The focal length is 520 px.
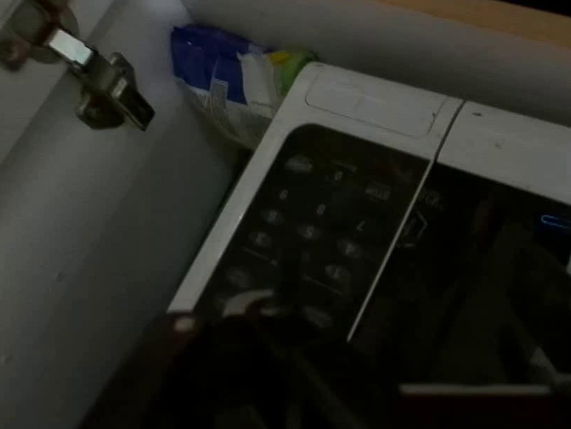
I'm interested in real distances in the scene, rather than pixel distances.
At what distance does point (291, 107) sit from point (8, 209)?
0.173 meters

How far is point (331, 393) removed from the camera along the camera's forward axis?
0.281 ft

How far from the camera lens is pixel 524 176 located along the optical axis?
0.789 feet

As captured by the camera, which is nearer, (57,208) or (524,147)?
(524,147)

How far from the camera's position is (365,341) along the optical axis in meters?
0.238

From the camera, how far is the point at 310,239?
0.856 feet

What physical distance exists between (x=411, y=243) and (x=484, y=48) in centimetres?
10.6

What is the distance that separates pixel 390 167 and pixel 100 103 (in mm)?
184

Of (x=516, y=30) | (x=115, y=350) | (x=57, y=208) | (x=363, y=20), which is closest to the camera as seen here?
(x=516, y=30)

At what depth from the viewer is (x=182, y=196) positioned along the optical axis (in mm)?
443

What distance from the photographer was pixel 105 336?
1.394 feet

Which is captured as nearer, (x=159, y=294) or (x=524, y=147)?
(x=524, y=147)

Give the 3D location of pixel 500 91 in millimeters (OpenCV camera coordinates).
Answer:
(119, -68, 281)

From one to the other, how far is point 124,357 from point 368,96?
0.317m

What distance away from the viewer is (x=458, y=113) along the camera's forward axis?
0.259 meters

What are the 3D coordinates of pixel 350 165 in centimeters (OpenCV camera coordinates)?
(3.4, -2.6, 26.9)

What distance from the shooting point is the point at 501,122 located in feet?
0.823
